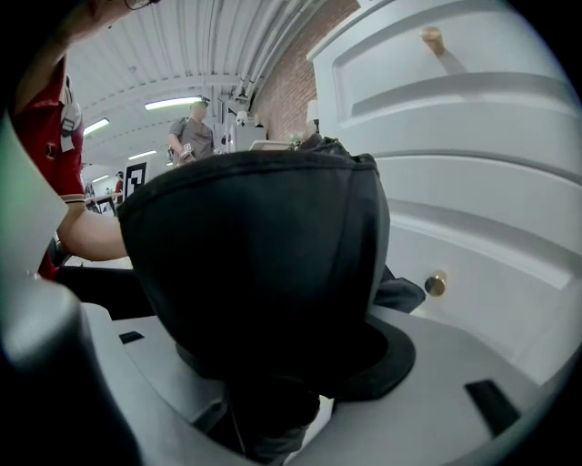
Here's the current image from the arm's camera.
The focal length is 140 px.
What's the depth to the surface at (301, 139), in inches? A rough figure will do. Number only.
47
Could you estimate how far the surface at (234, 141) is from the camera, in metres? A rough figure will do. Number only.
1.75
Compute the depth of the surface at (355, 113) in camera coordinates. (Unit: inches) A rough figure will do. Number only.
28
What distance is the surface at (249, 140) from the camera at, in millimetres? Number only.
1875
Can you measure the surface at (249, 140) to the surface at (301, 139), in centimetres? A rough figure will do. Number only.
115
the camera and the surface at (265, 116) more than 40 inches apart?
yes
